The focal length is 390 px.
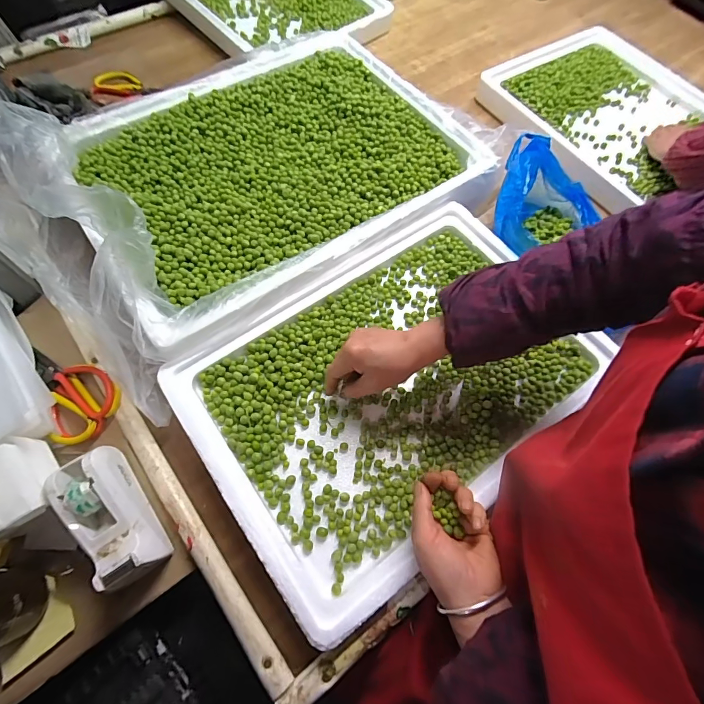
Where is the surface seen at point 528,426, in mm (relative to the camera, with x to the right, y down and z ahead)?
(225, 95, 495)

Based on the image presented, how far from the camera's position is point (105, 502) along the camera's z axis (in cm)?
38.3

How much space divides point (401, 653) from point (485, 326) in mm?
351

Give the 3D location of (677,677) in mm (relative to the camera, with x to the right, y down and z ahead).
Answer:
(141, 142, 169)

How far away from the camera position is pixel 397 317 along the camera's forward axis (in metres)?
0.553

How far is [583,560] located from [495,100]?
84.2 cm

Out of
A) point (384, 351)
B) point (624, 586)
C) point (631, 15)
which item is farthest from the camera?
point (631, 15)

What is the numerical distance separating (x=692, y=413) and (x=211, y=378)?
1.506 ft

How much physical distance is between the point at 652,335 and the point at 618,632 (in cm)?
18.2

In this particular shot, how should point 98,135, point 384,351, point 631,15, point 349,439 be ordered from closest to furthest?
point 384,351 < point 349,439 < point 98,135 < point 631,15

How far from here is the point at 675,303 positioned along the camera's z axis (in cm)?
24.6

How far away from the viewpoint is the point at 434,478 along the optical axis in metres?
0.387

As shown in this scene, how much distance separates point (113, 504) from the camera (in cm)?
38.6

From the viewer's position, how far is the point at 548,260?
371 millimetres

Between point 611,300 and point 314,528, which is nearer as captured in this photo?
point 611,300

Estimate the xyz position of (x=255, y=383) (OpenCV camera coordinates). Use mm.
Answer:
(-122, 39, 492)

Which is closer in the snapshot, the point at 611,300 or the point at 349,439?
the point at 611,300

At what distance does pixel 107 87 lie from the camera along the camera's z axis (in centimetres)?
76.8

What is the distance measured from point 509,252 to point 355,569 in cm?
47.7

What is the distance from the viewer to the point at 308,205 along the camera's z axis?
1.970ft

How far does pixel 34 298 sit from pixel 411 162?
597 mm

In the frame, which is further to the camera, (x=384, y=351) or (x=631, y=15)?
(x=631, y=15)

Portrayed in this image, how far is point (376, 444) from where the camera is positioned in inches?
18.62
